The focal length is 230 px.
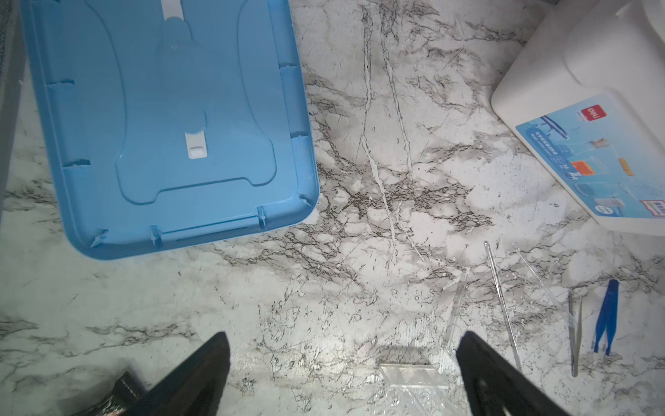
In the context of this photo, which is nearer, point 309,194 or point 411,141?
point 309,194

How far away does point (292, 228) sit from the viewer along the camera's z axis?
0.897 feet

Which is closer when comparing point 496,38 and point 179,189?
point 179,189

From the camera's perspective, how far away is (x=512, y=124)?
0.315m

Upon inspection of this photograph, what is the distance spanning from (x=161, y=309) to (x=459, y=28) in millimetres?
489

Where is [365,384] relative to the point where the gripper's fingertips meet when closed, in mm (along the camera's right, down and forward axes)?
(29, 147, 194)

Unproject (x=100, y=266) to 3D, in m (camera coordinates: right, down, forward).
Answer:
(-0.248, 0.051, 0.238)

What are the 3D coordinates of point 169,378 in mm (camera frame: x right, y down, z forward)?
(-50, 45, 68)

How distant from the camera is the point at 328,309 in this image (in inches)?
11.03

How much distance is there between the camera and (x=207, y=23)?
0.252 metres

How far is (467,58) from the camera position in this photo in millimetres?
319

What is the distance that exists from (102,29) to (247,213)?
22.2 cm

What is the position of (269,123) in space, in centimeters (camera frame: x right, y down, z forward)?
(-8.2, -9.5, 26.3)

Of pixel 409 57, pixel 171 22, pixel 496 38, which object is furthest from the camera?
pixel 496 38

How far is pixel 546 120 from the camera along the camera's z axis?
277 millimetres

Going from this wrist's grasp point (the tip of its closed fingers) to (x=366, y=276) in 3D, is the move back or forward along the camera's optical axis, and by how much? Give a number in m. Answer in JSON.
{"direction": "forward", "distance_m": 0.195}

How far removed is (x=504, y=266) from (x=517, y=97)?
0.206 metres

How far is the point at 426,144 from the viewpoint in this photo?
0.307 meters

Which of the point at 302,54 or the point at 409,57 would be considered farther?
the point at 409,57

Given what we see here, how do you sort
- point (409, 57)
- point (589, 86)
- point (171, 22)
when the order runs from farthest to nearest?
point (409, 57) → point (171, 22) → point (589, 86)

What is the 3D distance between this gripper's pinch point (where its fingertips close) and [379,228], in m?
0.208

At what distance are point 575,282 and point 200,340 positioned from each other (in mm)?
520

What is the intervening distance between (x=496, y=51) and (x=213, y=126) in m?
0.387

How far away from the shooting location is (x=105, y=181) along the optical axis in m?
0.233

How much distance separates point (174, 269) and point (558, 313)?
51.8 cm

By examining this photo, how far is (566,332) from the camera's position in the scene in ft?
1.137

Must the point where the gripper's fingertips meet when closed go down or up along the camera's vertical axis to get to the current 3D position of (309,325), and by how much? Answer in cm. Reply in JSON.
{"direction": "down", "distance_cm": 7.3}
